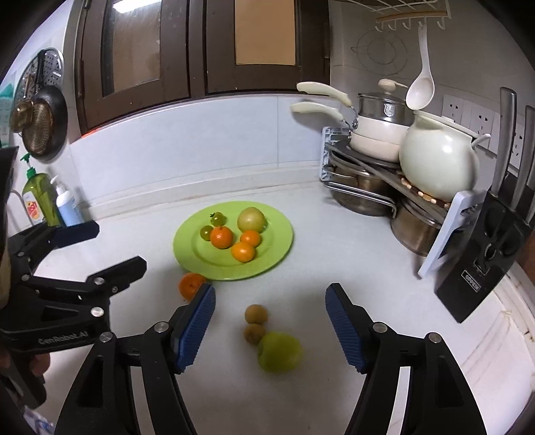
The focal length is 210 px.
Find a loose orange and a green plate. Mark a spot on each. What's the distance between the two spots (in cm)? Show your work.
Loose orange: at (190, 285), depth ~ 25.6 cm
Green plate: at (278, 248), depth ~ 34.0 cm
Offset across the image ~ 12.8 cm
Depth offset = 34.0 - 25.6 = 8.4 cm
Total distance = sqrt(offset across the image**2 + depth offset**2) = sqrt(12.8**2 + 8.4**2) = 15.3 cm
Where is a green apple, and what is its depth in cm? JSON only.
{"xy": [279, 351], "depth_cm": 17.7}
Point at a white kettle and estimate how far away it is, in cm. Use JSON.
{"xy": [438, 164], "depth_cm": 21.3}
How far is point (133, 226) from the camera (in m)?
0.425
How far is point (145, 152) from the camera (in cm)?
42.2
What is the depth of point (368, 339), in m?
0.067
